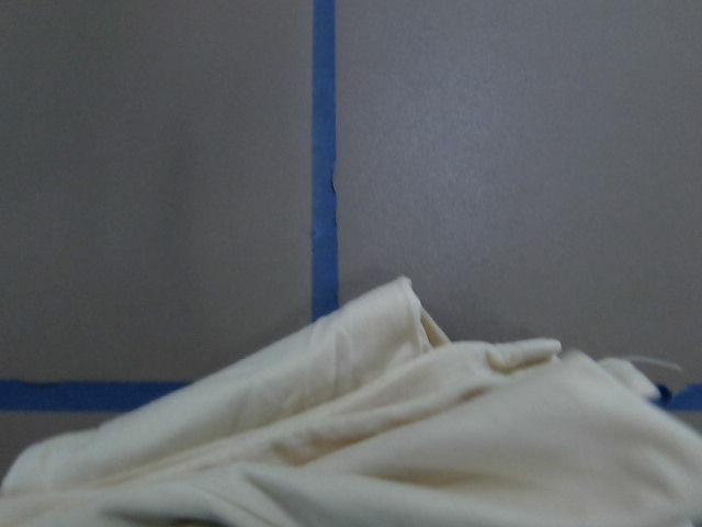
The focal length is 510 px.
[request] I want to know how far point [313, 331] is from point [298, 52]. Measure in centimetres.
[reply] roughly 12.7 centimetres
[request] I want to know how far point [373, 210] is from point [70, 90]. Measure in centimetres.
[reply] roughly 13.4 centimetres
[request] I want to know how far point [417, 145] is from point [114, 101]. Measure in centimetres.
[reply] roughly 12.7 centimetres
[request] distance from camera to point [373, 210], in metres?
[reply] It's 0.204 metres away.
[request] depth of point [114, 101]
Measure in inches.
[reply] Point [114, 101] sits about 8.2 inches away.
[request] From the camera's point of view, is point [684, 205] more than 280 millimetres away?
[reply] no
